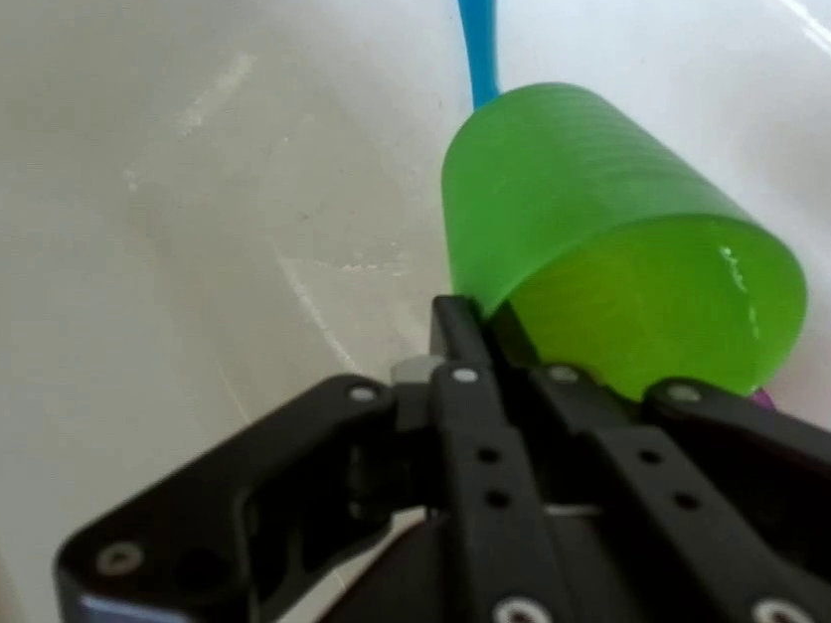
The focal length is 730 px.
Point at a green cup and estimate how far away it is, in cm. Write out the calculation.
Position in the image: (649, 283)
Edges: (454, 138), (767, 379)
Apparent size = √((767 - 454)² + (379 - 138)²) = 395 px
Actual size ≈ 9.8 cm
Depth = focal length · actual size / apparent size = 730 · 9.8 / 395 = 18.1 cm
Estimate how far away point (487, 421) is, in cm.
10.8
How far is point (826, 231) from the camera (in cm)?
31.9
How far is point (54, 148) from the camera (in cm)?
44.3
